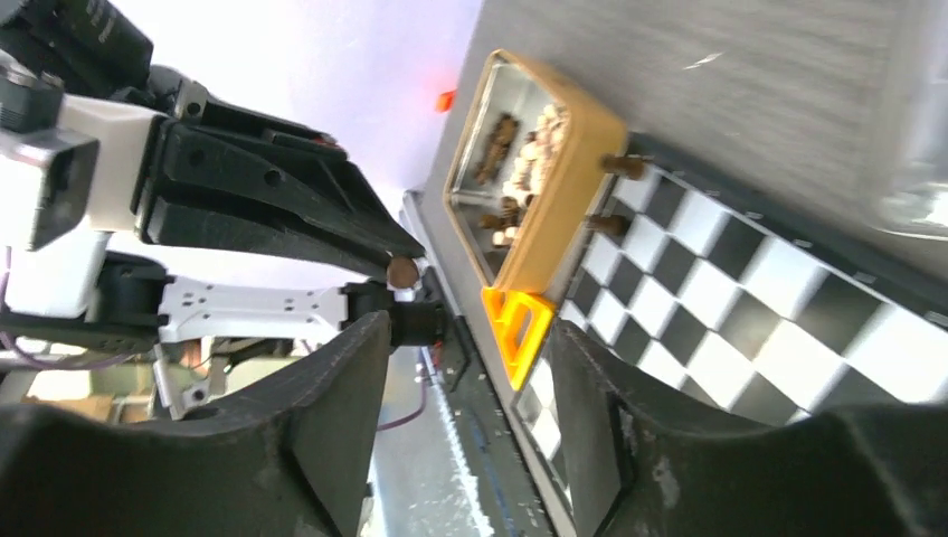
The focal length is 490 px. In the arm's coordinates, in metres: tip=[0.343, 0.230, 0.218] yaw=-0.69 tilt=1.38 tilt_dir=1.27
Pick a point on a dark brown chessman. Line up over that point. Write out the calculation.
Dark brown chessman: pixel (621, 165)
Going straight down, the gripper lands at: (811, 352)
Offset right in the image ≈ -0.091 m
Offset up in the image ≈ 0.135 m
Image right, in the arm's axes = (cos(yaw), sin(yaw)) = (cos(-0.69), sin(-0.69)) = (0.771, -0.637)
Image up, in the arm's axes = (-sin(yaw), cos(yaw)) = (0.637, 0.771)
Move = offset right × image right + offset up × image up = -0.091 × (0.771, -0.637) + 0.135 × (0.637, 0.771) = (0.016, 0.162) m
Target = tip + move = (0.343, 0.230) + (0.016, 0.162) = (0.359, 0.392) m
Length of the move = √(0.016² + 0.162²) = 0.163 m
Lined up before moving (within 0.02 m)? 0.163 ≥ 0.02, so no
